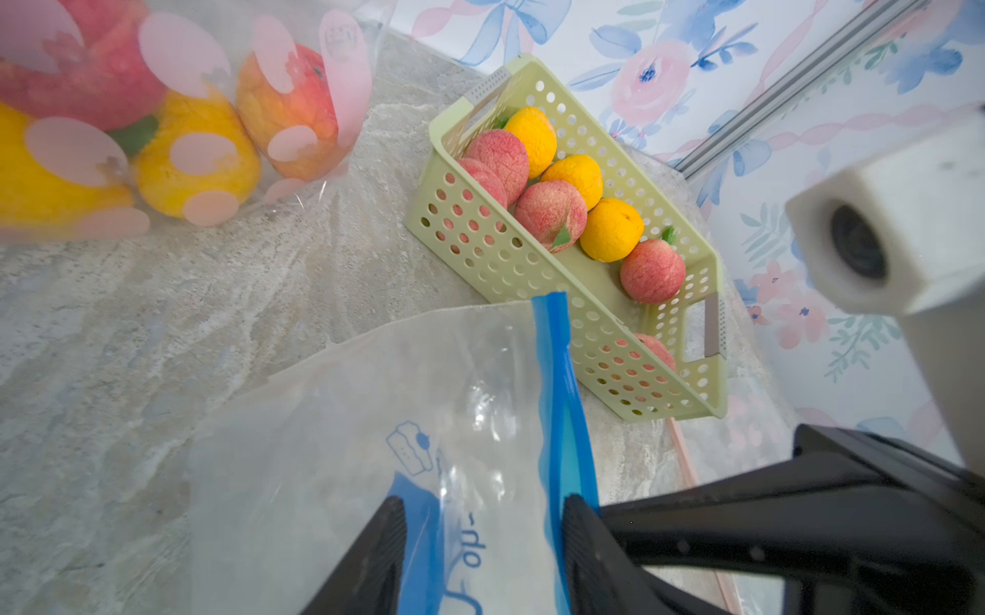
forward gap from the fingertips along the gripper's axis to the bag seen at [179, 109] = 3 inches
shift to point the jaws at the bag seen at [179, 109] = left 5 inches; up 4 inches
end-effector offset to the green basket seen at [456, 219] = left 1 inch; up 1 inch; forward 7 inches
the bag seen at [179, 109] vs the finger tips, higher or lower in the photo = higher
